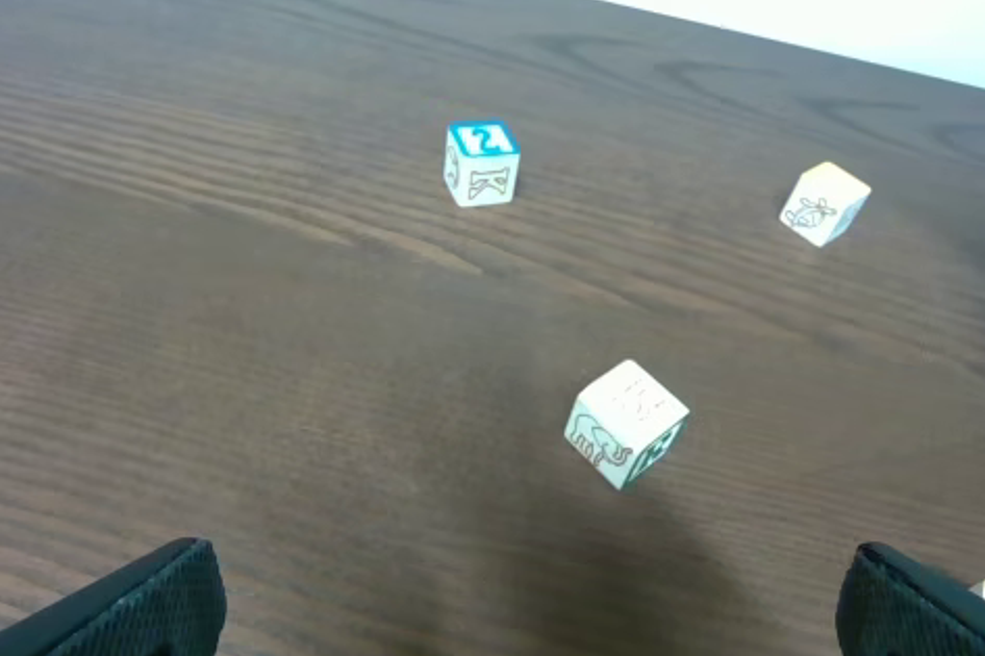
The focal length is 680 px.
<question>how much distance between gripper fingers and the cube at (x=625, y=423)
[inches] Tell me briefly.</question>
<answer>Distance from the fingertips to the cube at (x=625, y=423): 5.6 inches.</answer>
